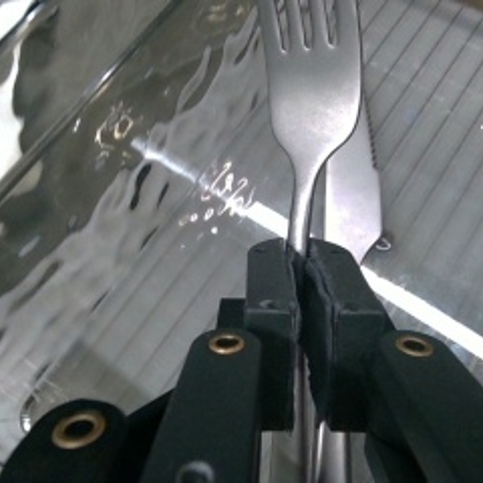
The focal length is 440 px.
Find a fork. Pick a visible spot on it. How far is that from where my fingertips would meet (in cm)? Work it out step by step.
Where the fingertips would meet: at (285, 267), depth ≈ 11.2 cm
Fork: at (312, 55), depth ≈ 10.9 cm
Ahead = object depth − fingertip depth = 10.9 − 11.2 = -0.3 cm
Right of the fingertips ≈ 0.7 cm
Down from the fingertips ≈ -5.3 cm
Total distance = √(ahead² + right² + down²) = √((-0.3)² + 0.7² + (-5.3)²) = 5.4 cm
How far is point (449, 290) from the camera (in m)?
0.155
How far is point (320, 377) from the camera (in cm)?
7.9
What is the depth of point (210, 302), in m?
0.159
